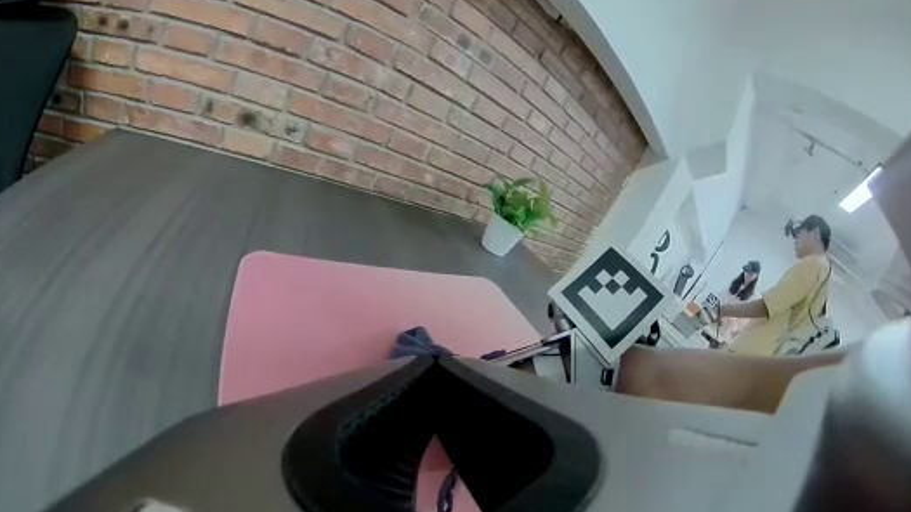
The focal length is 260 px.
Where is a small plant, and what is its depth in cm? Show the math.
Pixel: (526, 207)
Edge pixels: (516, 179), (528, 232)
Span in the image = √((528 - 516)² + (232 - 179)²) = 54 px
Real span ≈ 14.0 cm
Distance from the camera = focal length × real span / span in the image = 260 × 14.0 / 54 = 67.4 cm
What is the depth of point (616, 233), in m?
1.185
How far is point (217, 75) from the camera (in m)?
0.384
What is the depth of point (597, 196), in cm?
111.7
